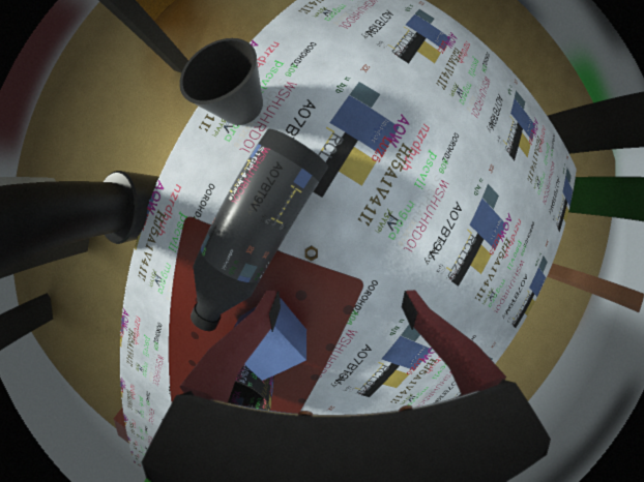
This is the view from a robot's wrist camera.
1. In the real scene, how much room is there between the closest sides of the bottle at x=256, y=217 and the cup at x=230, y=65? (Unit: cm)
3.0cm.
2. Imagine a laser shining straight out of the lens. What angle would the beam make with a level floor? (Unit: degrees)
80 deg.
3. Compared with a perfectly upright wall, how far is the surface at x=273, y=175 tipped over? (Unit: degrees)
87 deg.
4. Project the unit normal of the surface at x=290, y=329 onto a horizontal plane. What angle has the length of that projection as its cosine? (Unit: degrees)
0 deg.
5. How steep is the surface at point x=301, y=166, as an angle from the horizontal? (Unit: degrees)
29 deg.
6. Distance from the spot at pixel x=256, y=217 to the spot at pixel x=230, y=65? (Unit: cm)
14.9cm.
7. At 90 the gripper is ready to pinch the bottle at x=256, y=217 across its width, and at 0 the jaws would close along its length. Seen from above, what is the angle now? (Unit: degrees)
58 deg.
